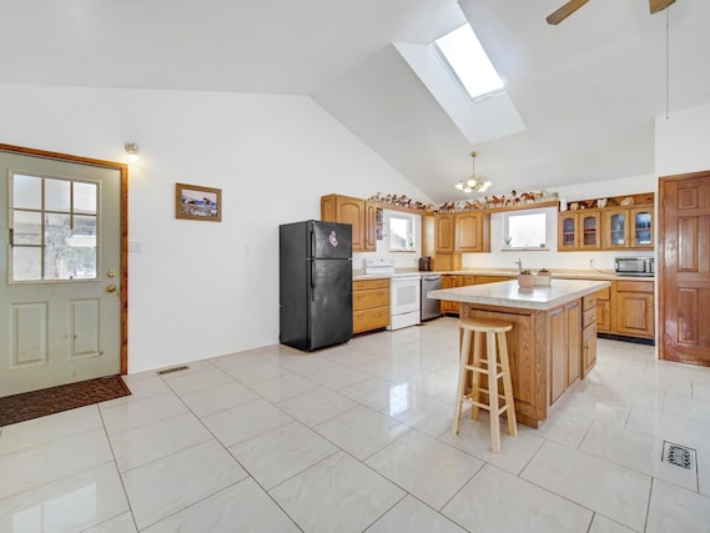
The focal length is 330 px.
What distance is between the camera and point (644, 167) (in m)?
4.56

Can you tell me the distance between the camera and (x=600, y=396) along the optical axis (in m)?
2.70

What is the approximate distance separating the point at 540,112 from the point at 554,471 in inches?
156

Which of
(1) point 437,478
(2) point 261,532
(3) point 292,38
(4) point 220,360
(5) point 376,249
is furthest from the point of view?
(5) point 376,249

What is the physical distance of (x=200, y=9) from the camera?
2.46m

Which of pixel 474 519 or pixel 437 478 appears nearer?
pixel 474 519

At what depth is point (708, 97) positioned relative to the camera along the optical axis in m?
3.25

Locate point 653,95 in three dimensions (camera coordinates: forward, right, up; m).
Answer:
(3.42, 3.17, 1.81)

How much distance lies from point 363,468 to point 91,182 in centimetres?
343

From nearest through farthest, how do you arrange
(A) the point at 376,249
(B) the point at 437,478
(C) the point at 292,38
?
1. (B) the point at 437,478
2. (C) the point at 292,38
3. (A) the point at 376,249

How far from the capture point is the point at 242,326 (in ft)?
13.8

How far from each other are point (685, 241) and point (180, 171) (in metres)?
5.53

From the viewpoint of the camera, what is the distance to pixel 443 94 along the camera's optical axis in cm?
427

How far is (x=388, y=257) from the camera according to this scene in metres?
6.24

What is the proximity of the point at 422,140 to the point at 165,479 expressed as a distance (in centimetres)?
501

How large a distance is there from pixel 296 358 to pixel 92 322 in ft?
6.50

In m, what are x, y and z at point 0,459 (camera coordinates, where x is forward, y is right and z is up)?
(1.99, -2.05, -1.12)

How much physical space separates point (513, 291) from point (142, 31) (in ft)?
11.2

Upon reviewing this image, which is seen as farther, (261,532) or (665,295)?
(665,295)

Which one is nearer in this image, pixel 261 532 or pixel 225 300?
pixel 261 532

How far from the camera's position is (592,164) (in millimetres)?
4699

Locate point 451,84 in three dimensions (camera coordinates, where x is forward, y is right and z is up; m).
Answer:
(4.34, 1.27, 2.40)

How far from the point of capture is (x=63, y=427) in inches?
93.5
